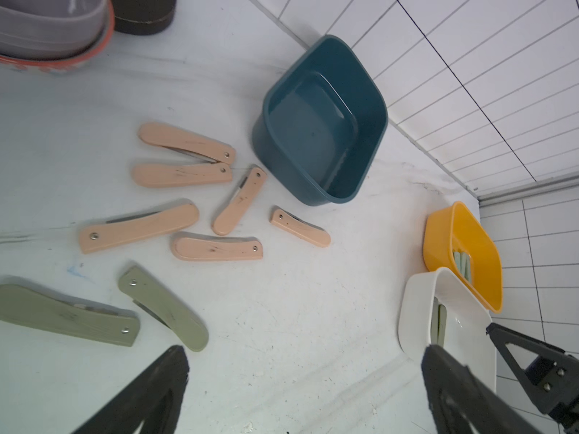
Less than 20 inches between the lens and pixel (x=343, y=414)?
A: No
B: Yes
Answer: B
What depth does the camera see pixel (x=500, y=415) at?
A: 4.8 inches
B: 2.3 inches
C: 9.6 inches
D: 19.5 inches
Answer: B
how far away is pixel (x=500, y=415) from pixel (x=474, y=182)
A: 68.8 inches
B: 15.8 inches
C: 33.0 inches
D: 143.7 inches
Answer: C
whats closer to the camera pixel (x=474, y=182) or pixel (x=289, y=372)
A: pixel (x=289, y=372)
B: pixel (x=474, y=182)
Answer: A
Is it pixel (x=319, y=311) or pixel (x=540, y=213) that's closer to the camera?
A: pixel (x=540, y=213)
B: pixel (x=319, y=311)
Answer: B
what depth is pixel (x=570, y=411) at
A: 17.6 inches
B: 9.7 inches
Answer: B
